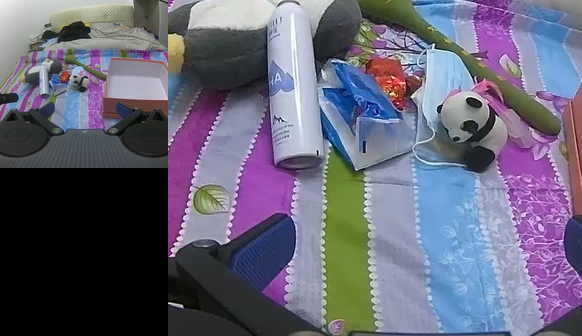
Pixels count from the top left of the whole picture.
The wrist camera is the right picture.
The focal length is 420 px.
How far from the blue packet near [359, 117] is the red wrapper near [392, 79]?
Around 12.7 centimetres.
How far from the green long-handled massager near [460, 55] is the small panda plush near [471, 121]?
Around 21.3 centimetres.
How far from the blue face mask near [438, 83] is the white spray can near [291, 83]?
Around 21.1 centimetres.
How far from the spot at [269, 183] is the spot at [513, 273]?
Around 28.1 centimetres.
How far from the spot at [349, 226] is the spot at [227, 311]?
Around 37.0 centimetres.
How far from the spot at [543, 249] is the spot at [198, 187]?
Around 39.3 centimetres.
